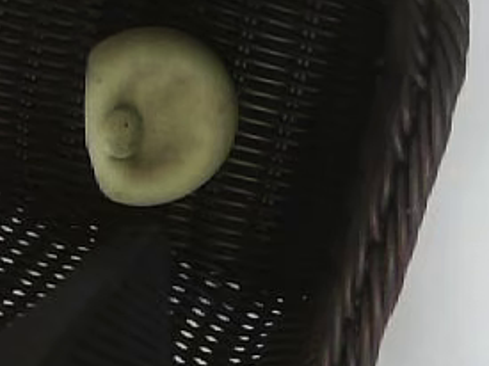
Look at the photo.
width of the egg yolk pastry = 0.05 meters
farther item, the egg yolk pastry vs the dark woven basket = the egg yolk pastry
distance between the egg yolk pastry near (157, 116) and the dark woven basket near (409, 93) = 0.13 meters
